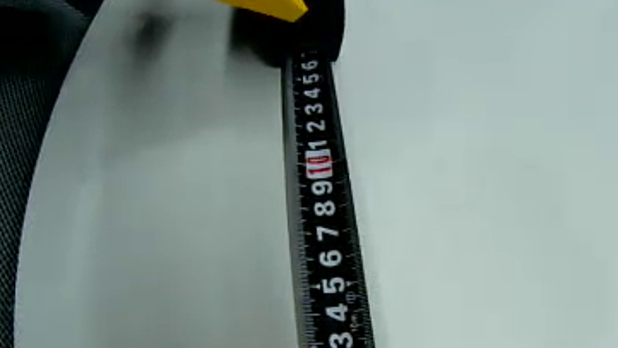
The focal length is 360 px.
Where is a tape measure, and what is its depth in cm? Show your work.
Location: (332, 290)
Endpoints: (292, 248), (358, 239)
Size in the image = sqrt((358 - 292)^2 + (248 - 239)^2) = 67 px
Actual size: about 2.4 cm
Distance from the camera = focal length * actual size / size in the image = 360 * 2.4 / 67 = 12.9 cm
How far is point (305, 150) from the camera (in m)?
0.14
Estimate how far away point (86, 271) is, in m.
0.14
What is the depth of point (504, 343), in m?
0.13
